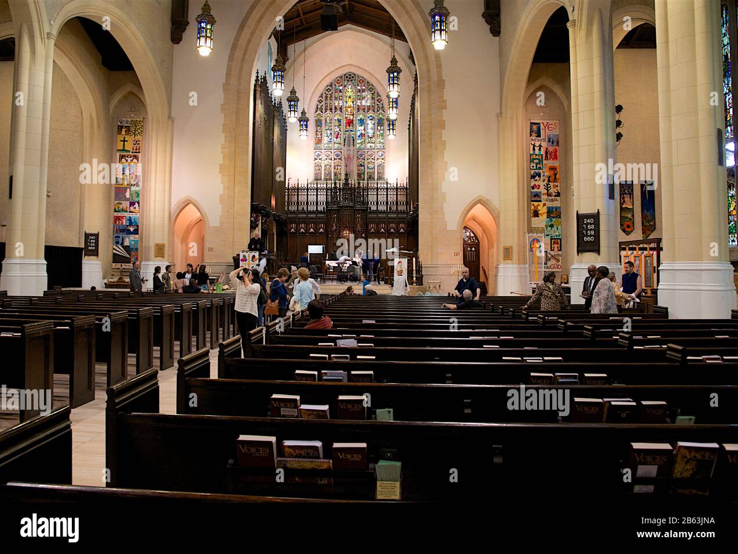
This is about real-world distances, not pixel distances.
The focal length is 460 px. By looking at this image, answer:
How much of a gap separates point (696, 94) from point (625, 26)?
6.80 meters

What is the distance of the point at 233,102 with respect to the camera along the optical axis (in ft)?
51.0

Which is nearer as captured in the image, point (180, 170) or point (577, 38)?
point (577, 38)

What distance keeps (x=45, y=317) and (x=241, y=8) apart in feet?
46.8

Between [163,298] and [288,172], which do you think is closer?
[163,298]

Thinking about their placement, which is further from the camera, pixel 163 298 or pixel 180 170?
pixel 180 170

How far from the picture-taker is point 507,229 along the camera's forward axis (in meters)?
14.5

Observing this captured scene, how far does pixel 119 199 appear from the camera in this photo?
15.6 meters

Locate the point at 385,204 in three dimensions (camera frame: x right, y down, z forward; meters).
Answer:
(0.81, -3.49, 22.19)

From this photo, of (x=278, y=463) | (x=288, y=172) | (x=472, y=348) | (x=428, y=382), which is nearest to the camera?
(x=278, y=463)

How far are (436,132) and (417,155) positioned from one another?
2.18m

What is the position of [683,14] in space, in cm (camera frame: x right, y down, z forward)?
(403, -336, 592)

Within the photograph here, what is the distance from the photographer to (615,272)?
8.15 metres

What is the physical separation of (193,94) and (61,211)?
5.60 meters

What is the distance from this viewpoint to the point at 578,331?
14.4ft

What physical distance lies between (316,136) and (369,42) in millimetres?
5380

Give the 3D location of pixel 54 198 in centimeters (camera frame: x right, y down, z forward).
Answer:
(-956, -239, 1401)

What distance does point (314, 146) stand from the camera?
25.1 m

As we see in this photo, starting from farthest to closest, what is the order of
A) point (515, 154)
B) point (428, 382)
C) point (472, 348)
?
point (515, 154) > point (472, 348) > point (428, 382)

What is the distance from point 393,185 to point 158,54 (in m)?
12.9

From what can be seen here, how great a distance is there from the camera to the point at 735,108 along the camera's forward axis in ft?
32.8

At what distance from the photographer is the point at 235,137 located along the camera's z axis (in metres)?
15.6

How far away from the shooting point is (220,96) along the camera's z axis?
15438mm
